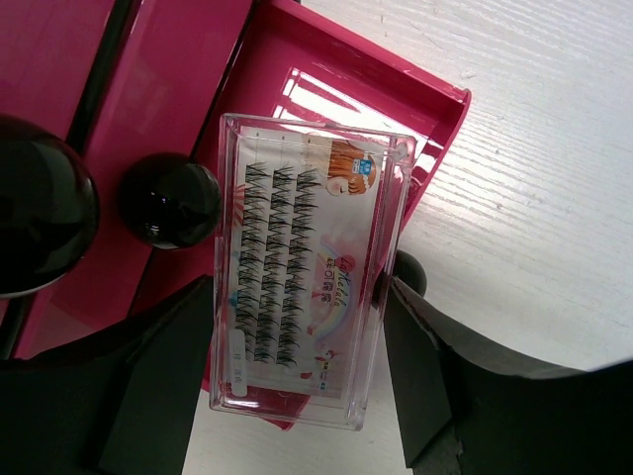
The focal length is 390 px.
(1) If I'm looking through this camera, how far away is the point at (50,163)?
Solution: 6.0 cm.
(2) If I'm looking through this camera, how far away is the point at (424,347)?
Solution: 8.9 cm.
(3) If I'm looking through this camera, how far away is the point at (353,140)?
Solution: 12.1 cm.
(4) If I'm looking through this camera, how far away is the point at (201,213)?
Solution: 11.6 cm.
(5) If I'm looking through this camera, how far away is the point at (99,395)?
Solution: 6.5 cm.
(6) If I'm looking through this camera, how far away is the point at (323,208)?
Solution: 12.8 cm.
